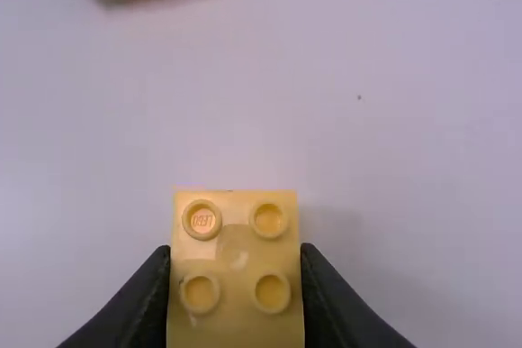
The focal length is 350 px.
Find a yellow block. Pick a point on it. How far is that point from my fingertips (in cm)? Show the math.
Where the fingertips would meet: pixel (237, 265), depth ≈ 9.5 cm
Yellow block: pixel (235, 271), depth ≈ 8.3 cm
Ahead = object depth - fingertip depth = 8.3 - 9.5 = -1.2 cm
Right of the fingertips ≈ -0.1 cm
Down from the fingertips ≈ -0.3 cm
Distance = √(ahead² + right² + down²) = √((-1.2)² + (-0.1)² + (-0.3)²) = 1.2 cm
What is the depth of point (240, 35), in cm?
13.4
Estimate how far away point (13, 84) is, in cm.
14.0
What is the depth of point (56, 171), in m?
0.124
